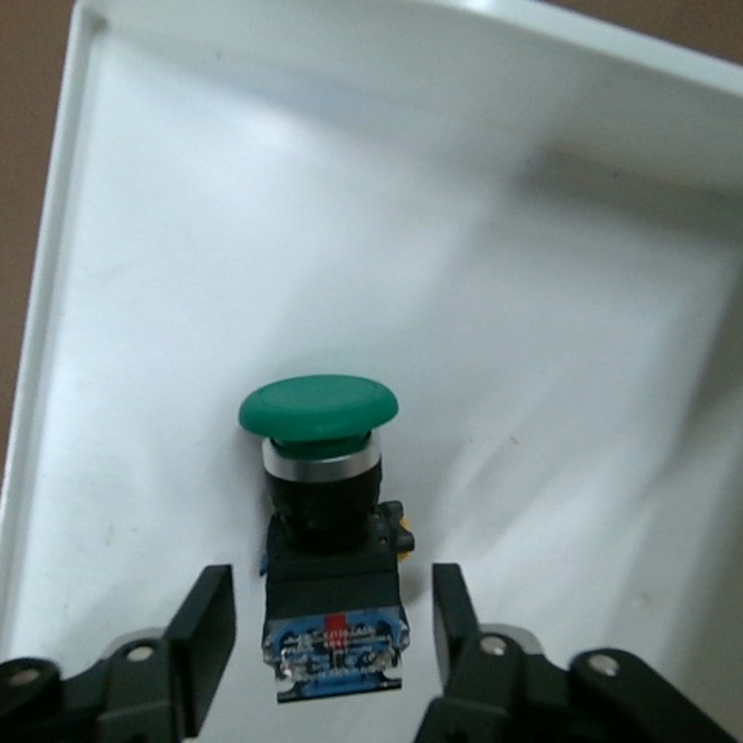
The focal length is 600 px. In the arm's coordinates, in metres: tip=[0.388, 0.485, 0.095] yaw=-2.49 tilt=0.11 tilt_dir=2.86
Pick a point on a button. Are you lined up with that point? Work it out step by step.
Button: pixel (319, 510)
Where the gripper would land: (330, 572)
Gap right in the image ~ -0.004 m
Gap up in the image ~ 0.017 m
Image right, in the arm's axes = (cos(yaw), sin(yaw)) = (cos(-2.49), sin(-2.49)) = (-0.795, -0.606)
Image up, in the arm's axes = (-sin(yaw), cos(yaw)) = (0.606, -0.795)
Move = gap right * image right + gap up * image up = -0.004 * (-0.795, -0.606) + 0.017 * (0.606, -0.795) = (0.013, -0.011) m
Goal = tip + move = (0.388, 0.485) + (0.013, -0.011) = (0.401, 0.474) m
Length of the move = sqrt(0.013**2 + (-0.011)**2) = 0.017 m
Lined up (within 0.02 m)? 0.017 < 0.02, so yes
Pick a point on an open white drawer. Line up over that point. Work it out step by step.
Open white drawer: pixel (45, 373)
Where the gripper would land: (330, 572)
Gap right in the image ~ -0.101 m
Gap up in the image ~ 0.048 m
Image right, in the arm's axes = (cos(yaw), sin(yaw)) = (cos(-2.49), sin(-2.49)) = (-0.795, -0.606)
Image up, in the arm's axes = (-sin(yaw), cos(yaw)) = (0.606, -0.795)
Move = gap right * image right + gap up * image up = -0.101 * (-0.795, -0.606) + 0.048 * (0.606, -0.795) = (0.109, 0.023) m
Goal = tip + move = (0.388, 0.485) + (0.109, 0.023) = (0.497, 0.508) m
Length of the move = sqrt(0.109**2 + 0.023**2) = 0.111 m
Already lined up (within 0.02 m)? 0.111 >= 0.02, so no
